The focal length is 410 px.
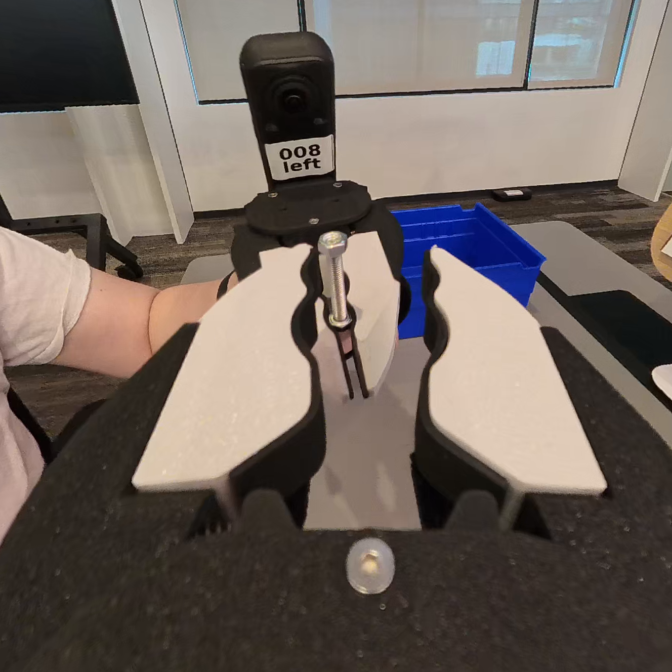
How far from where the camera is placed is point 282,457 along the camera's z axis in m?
0.072

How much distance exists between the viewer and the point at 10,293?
377mm

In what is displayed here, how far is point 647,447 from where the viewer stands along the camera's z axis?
6.6cm

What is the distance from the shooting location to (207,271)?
0.726 m

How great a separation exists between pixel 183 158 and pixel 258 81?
9.426 feet

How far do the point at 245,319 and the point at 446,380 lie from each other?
4.7 centimetres

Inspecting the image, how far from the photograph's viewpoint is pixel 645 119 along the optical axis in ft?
8.638

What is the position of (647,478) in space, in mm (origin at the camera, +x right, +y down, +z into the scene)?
(48, 22, 62)

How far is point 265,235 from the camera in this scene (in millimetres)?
221

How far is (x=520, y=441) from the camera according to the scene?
0.223ft

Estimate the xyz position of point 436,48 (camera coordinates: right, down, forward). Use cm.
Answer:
(67.9, -193.1, 244.4)

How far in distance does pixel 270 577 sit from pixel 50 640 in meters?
0.025

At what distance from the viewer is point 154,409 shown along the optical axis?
0.078 metres

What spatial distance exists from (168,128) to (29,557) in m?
2.917

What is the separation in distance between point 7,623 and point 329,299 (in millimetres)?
136

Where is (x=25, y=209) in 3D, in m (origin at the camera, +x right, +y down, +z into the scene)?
(-1.993, -0.846, 2.758)

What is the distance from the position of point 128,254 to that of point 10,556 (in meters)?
2.282

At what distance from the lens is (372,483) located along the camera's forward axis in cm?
38.5
